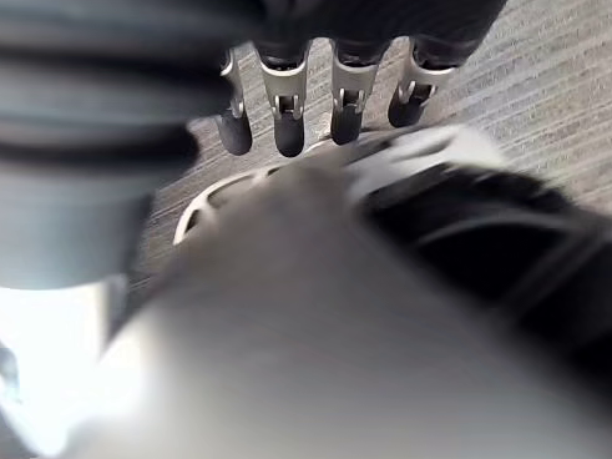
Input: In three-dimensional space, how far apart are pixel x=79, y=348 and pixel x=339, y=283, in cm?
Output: Around 5.8 centimetres.
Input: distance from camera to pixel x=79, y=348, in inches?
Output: Pixel x=79, y=348 sits about 2.9 inches away.
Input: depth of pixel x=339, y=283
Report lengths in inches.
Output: That's 3.7 inches.
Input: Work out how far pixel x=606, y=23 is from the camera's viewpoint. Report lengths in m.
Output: Approximately 0.495 metres.
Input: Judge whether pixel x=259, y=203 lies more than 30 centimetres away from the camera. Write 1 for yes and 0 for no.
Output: 0
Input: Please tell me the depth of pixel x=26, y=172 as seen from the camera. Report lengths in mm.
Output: 68 millimetres, roughly.
